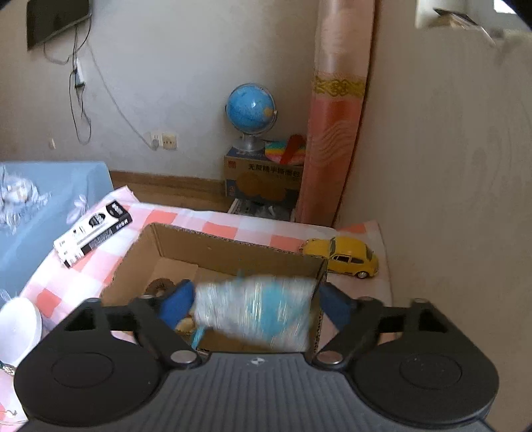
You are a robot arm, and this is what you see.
**With x increasing toward the image's left edge, which of the yellow toy car or the globe has the smaller x?**
the yellow toy car

**Making a two-panel strip of the yellow toy car and the globe arranged as they are in the photo, which panel goes on the left, the globe or the yellow toy car?**
the globe

